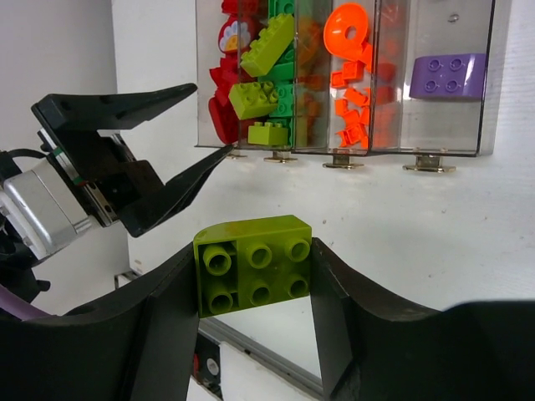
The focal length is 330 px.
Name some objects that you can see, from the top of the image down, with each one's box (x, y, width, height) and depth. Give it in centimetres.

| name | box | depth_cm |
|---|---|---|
| small orange plastic piece | [324, 3, 45, 58] | 30.8 |
| red toy piece | [218, 16, 40, 39] | 37.6 |
| small orange plastic piece | [359, 43, 15, 30] | 30.2 |
| purple toy brick | [410, 53, 77, 47] | 24.9 |
| small orange plastic piece | [342, 61, 22, 20] | 31.7 |
| small orange plastic piece | [331, 71, 16, 18] | 33.5 |
| small orange plastic piece | [344, 88, 25, 19] | 32.2 |
| red toy piece | [208, 98, 30, 47] | 41.6 |
| small orange plastic piece | [334, 99, 15, 17] | 33.7 |
| small orange plastic piece | [359, 107, 11, 18] | 32.2 |
| small orange plastic piece | [342, 109, 18, 19] | 33.0 |

